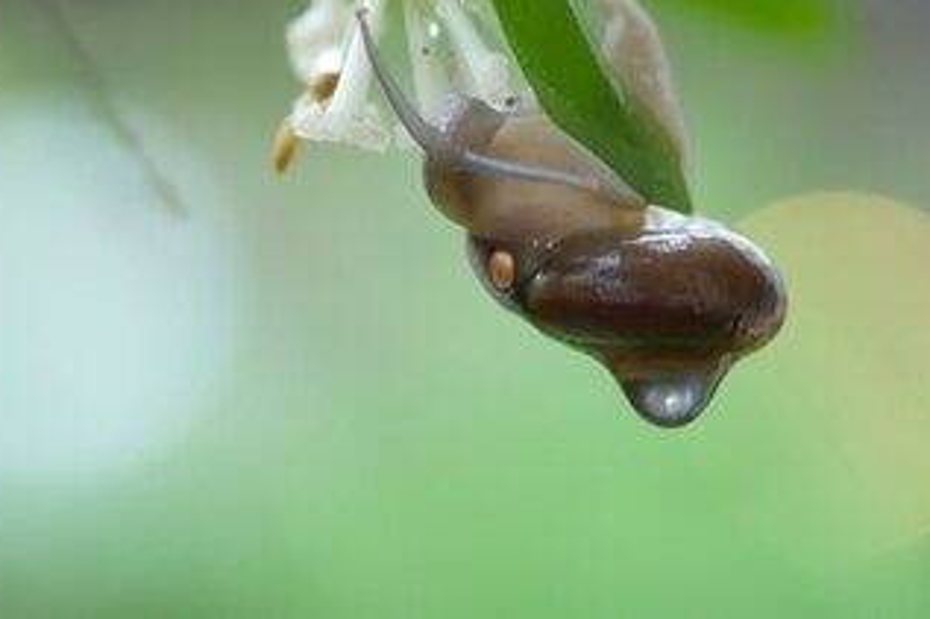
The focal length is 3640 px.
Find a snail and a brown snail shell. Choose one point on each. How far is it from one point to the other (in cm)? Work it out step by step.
Snail: at (599, 233), depth ≈ 14.7 cm
Brown snail shell: at (649, 306), depth ≈ 14.3 cm
Difference in the image plane ≈ 0.3 cm
Depth difference = 14.7 − 14.3 = 0.4 cm
Straight-line distance = √(difference in the image plane² + depth difference²) = √(0.3² + 0.4²) = 0.5 cm
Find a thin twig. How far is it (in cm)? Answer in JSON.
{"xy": [80, 57], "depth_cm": 19.8}
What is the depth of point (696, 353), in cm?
14.4
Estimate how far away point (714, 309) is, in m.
0.14
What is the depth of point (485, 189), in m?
0.15
